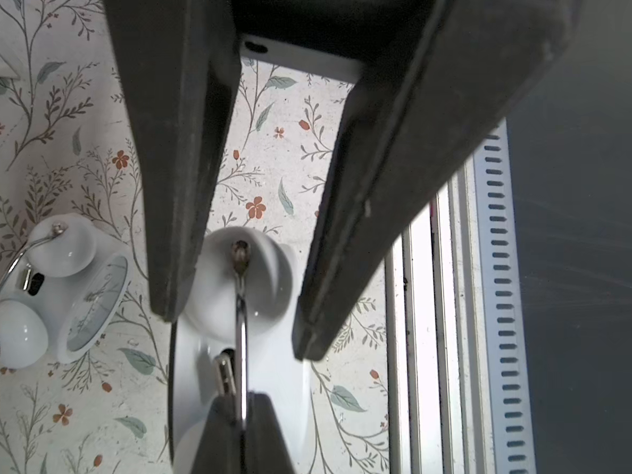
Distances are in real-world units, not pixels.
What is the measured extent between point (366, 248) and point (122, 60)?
0.193 feet

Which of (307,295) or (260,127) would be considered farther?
(260,127)

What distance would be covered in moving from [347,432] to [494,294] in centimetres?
18.3

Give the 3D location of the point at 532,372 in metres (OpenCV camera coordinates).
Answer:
(0.195, 0.116, 0.384)

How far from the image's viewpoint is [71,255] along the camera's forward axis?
0.178m

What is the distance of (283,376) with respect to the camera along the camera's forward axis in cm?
12.7

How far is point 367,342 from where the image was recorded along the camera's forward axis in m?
0.334

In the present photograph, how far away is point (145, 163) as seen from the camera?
66 millimetres

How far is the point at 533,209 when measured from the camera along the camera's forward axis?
39.9 cm

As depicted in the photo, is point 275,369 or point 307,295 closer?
point 307,295

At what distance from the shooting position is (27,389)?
243mm

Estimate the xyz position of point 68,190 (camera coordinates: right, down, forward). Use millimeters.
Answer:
(-202, -35, 259)

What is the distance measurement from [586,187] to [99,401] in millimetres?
497

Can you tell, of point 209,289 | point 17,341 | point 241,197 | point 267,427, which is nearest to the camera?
point 267,427

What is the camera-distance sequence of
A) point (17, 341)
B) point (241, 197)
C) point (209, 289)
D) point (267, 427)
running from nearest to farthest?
point (267, 427)
point (209, 289)
point (17, 341)
point (241, 197)

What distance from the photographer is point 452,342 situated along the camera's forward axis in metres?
0.361

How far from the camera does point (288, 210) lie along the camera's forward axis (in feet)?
1.048

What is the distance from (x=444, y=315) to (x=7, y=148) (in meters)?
0.403

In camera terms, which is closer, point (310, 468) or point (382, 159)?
point (382, 159)

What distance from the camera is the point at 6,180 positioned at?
0.798 feet

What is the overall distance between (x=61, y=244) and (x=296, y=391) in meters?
0.147

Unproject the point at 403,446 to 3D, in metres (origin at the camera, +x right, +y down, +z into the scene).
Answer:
(0.070, 0.167, 0.337)
